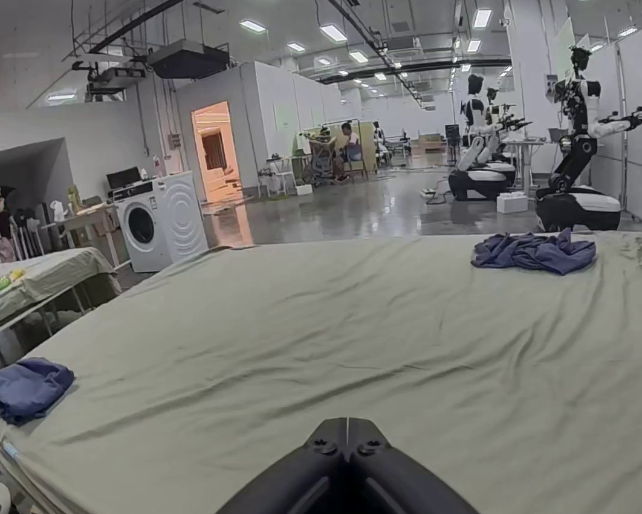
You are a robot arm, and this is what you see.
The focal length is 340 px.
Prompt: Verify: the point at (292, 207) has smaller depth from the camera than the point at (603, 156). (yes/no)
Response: no

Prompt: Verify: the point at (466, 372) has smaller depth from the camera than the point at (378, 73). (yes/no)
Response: yes

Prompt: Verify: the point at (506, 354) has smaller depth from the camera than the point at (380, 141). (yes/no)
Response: yes

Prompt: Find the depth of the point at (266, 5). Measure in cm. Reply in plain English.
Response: 659cm, roughly.

